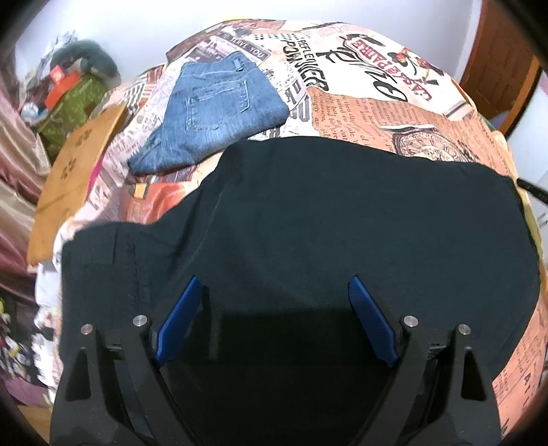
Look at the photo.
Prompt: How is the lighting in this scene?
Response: Bright enough to see clearly

Prompt: Of the spot at pixel (301,386) and the spot at pixel (369,141), which is a longer way from the camera?
Response: spot at pixel (369,141)

Prompt: How do the black pants located at (342,223) and the spot at pixel (98,202) compare, which is closer to the camera?
Response: black pants located at (342,223)

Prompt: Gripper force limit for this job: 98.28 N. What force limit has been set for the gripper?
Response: The gripper force limit is 98.28 N.

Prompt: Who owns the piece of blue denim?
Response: The photo can't show who owns it.

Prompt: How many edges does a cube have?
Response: 12 edges

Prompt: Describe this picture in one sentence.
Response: Dark clothing is spread over a patterned cover with a small piece of blue denim beside it, and the dark gripper fingers with blue pads are in the foreground.

